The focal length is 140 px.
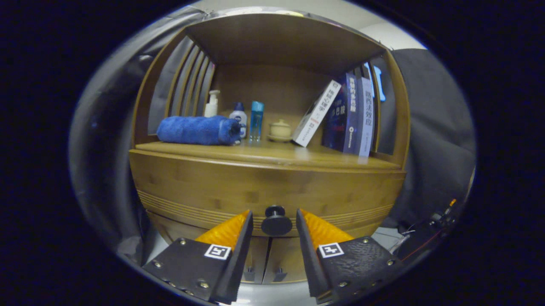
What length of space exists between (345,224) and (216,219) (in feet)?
0.725

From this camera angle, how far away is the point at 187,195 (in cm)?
16.8

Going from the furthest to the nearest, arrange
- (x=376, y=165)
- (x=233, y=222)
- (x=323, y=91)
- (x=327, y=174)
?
1. (x=323, y=91)
2. (x=376, y=165)
3. (x=327, y=174)
4. (x=233, y=222)

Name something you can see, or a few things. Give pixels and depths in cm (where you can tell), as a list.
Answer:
- rolled blue towel [198, 130]: 22.1 cm
- white book [316, 113]: 35.6 cm
- saucer [280, 139]: 42.5 cm
- clear blue bottle [256, 120]
- white pump bottle [211, 103]: 39.9 cm

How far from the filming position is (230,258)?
0.062 meters

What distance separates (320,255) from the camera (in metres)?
0.062

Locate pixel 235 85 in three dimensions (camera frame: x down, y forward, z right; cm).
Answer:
(-33.5, 46.7, -16.0)

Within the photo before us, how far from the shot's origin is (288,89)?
0.491m

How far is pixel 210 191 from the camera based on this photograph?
0.171m

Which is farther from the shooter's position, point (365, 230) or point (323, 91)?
point (323, 91)

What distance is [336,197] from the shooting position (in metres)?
0.194

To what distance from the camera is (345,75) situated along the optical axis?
0.297 meters

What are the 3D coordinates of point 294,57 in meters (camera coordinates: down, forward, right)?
(-0.426, 0.372, 0.067)

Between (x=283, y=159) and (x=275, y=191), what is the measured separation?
0.051 meters

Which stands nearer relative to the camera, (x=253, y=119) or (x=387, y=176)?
(x=387, y=176)

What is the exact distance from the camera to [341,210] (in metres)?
0.200

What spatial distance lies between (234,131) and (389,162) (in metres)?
0.359

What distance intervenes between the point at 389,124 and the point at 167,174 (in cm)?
101.6
